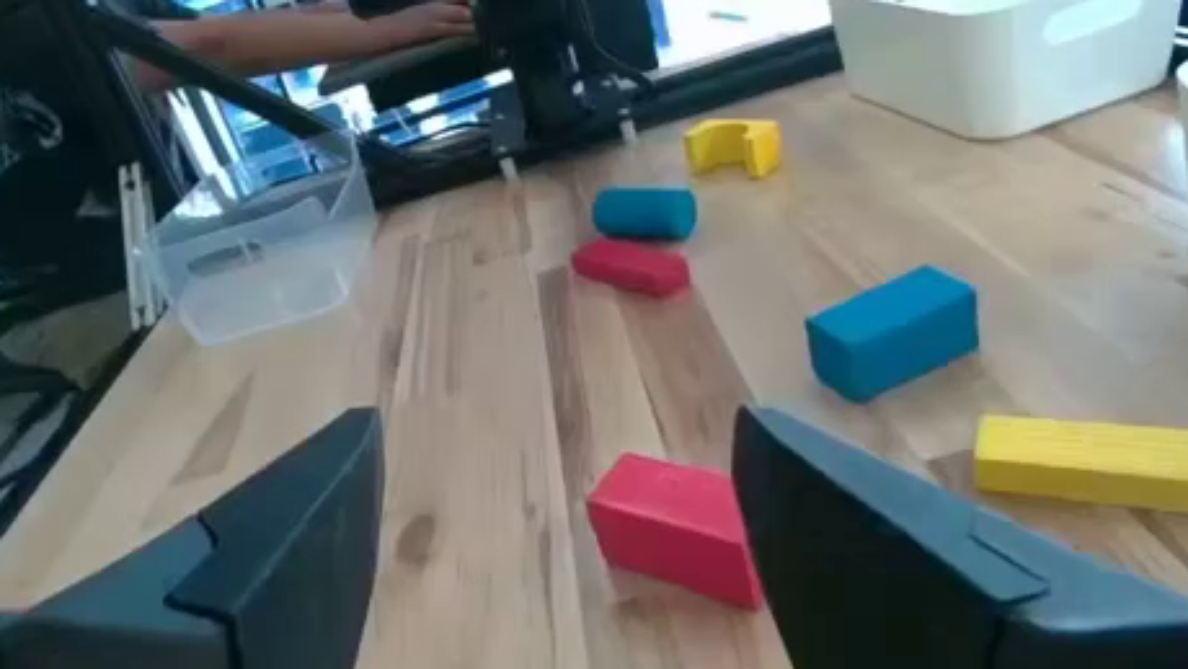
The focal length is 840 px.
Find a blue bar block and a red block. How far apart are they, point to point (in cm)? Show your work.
Blue bar block: pixel (900, 331), depth ≈ 33.2 cm
Red block: pixel (665, 515), depth ≈ 28.0 cm
Difference across the image ≈ 12.0 cm
Depth difference = 33.2 - 28.0 = 5.2 cm
Straight-line distance = √(difference across the image² + depth difference²) = √(12.0² + 5.2²) = 13.1 cm
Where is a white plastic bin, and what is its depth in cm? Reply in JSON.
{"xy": [1003, 50], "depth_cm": 47.2}
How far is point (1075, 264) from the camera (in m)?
0.373
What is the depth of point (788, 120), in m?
0.639
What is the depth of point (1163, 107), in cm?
47.4
